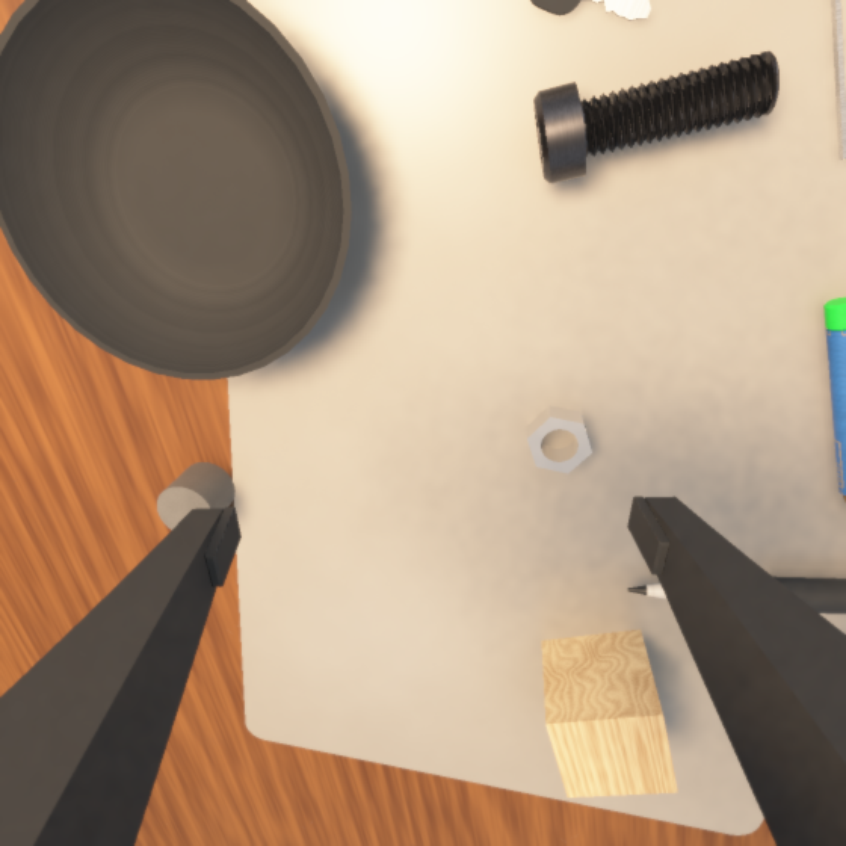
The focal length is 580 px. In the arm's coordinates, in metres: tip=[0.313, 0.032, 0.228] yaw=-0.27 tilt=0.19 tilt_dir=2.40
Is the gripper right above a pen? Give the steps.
Pen: pixel (837, 379)
Spot straight below the gripper: (477, 329)
Gap right in the picture ~ 0.146 m
Gap up in the picture ~ -0.016 m
Picture right, in the arm's axes = (cos(yaw), sin(yaw)) = (cos(-0.27), sin(-0.27)) = (0.964, -0.267)
Picture up, in the arm's axes = (-sin(yaw), cos(yaw)) = (0.267, 0.964)
Move = gap right * picture right + gap up * picture up = 0.146 * (0.964, -0.267) + (-0.016) * (0.267, 0.964) = (0.136, -0.054) m
New position = tip + move = (0.313, 0.032) + (0.136, -0.054) = (0.449, -0.022) m
Length of the move = sqrt(0.136**2 + (-0.054)**2) = 0.146 m
Lined up (within 0.02 m)? 0.146 >= 0.02, so no
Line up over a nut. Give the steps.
Nut: pixel (564, 453)
Spot straight below the gripper: (477, 329)
Gap right in the picture ~ 0.042 m
Gap up in the picture ~ -0.057 m
Picture right, in the arm's axes = (cos(yaw), sin(yaw)) = (cos(-0.27), sin(-0.27)) = (0.964, -0.267)
Picture up, in the arm's axes = (-sin(yaw), cos(yaw)) = (0.267, 0.964)
Move = gap right * picture right + gap up * picture up = 0.042 * (0.964, -0.267) + (-0.057) * (0.267, 0.964) = (0.025, -0.066) m
New position = tip + move = (0.313, 0.032) + (0.025, -0.066) = (0.338, -0.034) m
Length of the move = sqrt(0.025**2 + (-0.066)**2) = 0.071 m
Already lined up (within 0.02 m)? 0.071 >= 0.02, so no
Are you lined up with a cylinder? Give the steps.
Cylinder: pixel (195, 493)
Spot straight below the gripper: (477, 329)
Gap right in the picture ~ -0.135 m
Gap up in the picture ~ -0.079 m
Picture right, in the arm's axes = (cos(yaw), sin(yaw)) = (cos(-0.27), sin(-0.27)) = (0.964, -0.267)
Picture up, in the arm's axes = (-sin(yaw), cos(yaw)) = (0.267, 0.964)
Move = gap right * picture right + gap up * picture up = -0.135 * (0.964, -0.267) + (-0.079) * (0.267, 0.964) = (-0.151, -0.040) m
New position = tip + move = (0.313, 0.032) + (-0.151, -0.040) = (0.162, -0.008) m
Length of the move = sqrt((-0.151)**2 + (-0.040)**2) = 0.156 m
Lined up (within 0.02 m)? 0.156 >= 0.02, so no
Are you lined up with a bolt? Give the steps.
Bolt: pixel (650, 112)
Spot straight below the gripper: (477, 329)
Gap right in the picture ~ 0.057 m
Gap up in the picture ~ 0.081 m
Picture right, in the arm's axes = (cos(yaw), sin(yaw)) = (cos(-0.27), sin(-0.27)) = (0.964, -0.267)
Picture up, in the arm's axes = (-sin(yaw), cos(yaw)) = (0.267, 0.964)
Move = gap right * picture right + gap up * picture up = 0.057 * (0.964, -0.267) + 0.081 * (0.267, 0.964) = (0.077, 0.063) m
New position = tip + move = (0.313, 0.032) + (0.077, 0.063) = (0.390, 0.095) m
Length of the move = sqrt(0.077**2 + 0.063**2) = 0.099 m
Lined up (within 0.02 m)? 0.099 >= 0.02, so no
